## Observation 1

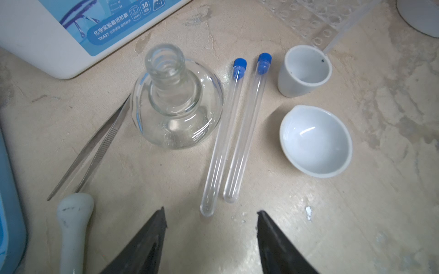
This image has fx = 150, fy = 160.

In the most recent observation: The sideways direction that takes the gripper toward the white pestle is left.
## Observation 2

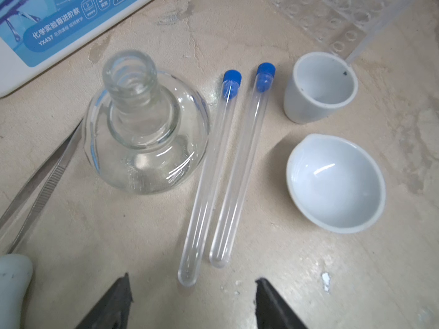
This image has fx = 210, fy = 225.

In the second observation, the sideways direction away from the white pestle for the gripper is right.
